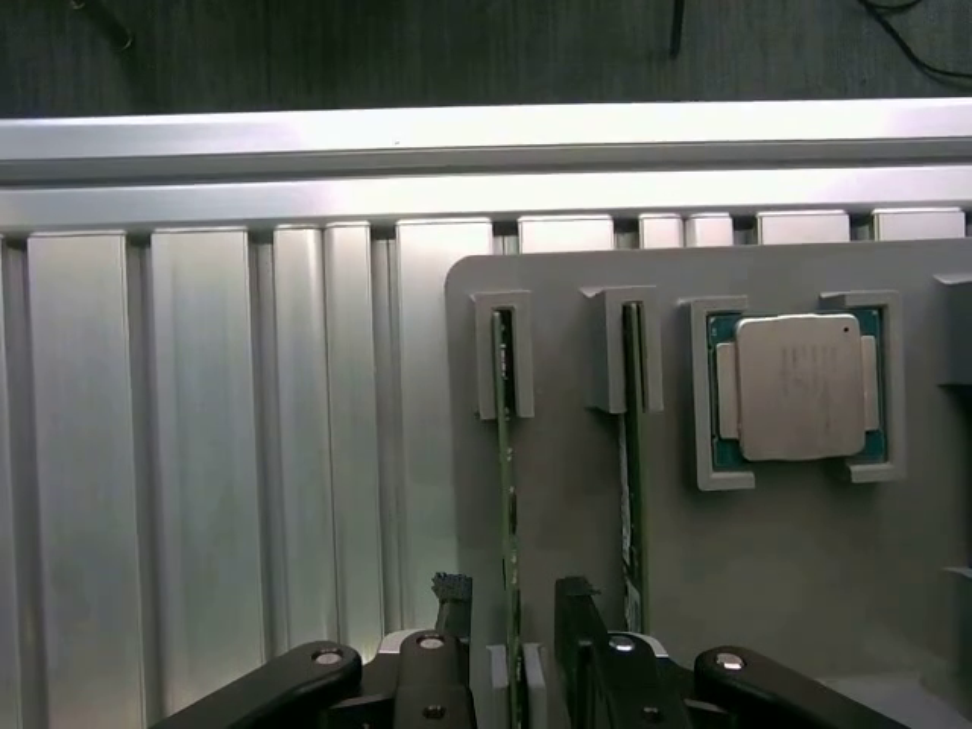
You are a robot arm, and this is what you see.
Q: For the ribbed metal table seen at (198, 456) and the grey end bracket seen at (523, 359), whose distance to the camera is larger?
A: The ribbed metal table
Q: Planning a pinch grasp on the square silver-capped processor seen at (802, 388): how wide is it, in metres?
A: Approximately 0.038m
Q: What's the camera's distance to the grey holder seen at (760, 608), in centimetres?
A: Approximately 19.0cm
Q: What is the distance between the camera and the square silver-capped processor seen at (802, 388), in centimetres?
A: Approximately 17.6cm
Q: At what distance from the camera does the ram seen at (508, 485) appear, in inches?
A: Approximately 6.7in
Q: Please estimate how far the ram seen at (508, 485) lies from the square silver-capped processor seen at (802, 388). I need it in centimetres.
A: Approximately 9.2cm
